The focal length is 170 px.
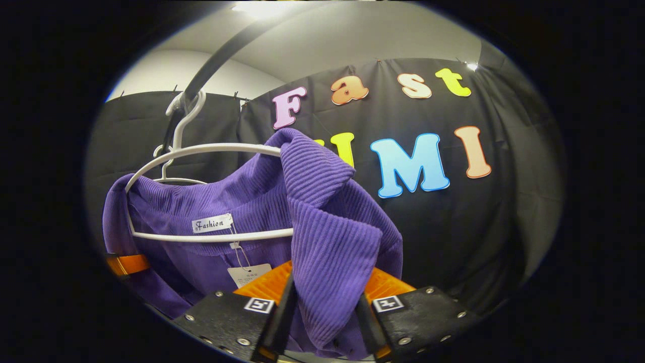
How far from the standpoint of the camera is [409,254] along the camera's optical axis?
726mm

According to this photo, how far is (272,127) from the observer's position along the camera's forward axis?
108.9 cm

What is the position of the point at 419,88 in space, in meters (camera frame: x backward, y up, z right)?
(-0.663, 0.651, 0.571)

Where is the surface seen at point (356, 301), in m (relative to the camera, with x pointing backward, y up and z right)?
(-0.074, -0.081, 0.020)

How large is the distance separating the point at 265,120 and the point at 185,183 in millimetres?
793

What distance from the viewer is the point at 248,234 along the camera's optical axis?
0.451 feet

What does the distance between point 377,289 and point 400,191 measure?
75.0cm

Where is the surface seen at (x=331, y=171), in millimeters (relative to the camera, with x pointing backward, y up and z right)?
(-109, 11, 5)

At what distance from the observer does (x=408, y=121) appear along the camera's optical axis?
71.7cm

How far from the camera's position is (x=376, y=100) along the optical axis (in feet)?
2.589

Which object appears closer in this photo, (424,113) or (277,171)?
(277,171)

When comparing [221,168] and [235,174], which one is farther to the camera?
[221,168]

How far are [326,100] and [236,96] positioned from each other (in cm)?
98.0

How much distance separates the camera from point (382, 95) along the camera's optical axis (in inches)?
30.25

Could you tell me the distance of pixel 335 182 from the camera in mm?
106

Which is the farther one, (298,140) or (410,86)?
(410,86)

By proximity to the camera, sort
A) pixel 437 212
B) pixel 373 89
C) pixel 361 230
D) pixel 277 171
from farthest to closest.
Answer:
pixel 373 89
pixel 437 212
pixel 277 171
pixel 361 230

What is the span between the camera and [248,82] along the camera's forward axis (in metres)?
1.667

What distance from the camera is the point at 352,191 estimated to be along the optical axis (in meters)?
0.132

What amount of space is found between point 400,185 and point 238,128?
1.295 m

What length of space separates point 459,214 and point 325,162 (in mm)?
908

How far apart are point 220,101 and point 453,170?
1817 millimetres

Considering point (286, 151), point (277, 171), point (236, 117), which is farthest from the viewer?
point (236, 117)
